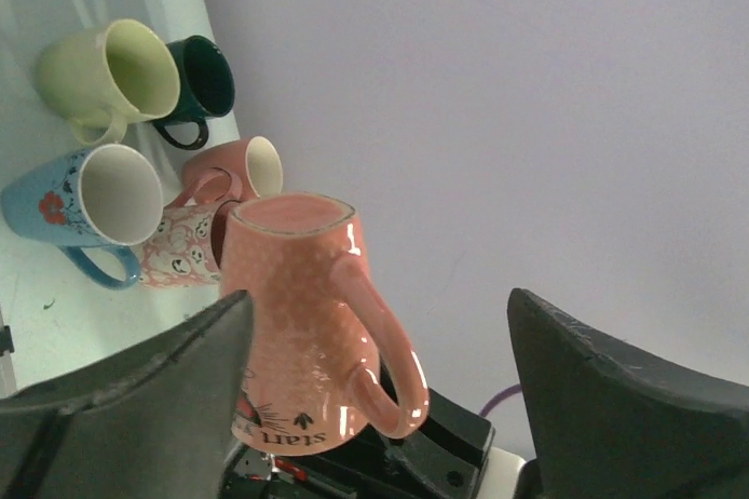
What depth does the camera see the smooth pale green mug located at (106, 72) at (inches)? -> 15.2 in
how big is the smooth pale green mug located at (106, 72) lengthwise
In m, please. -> 0.118 m
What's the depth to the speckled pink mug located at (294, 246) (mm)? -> 157 mm
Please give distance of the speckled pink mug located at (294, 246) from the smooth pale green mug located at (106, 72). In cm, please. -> 34.0 cm
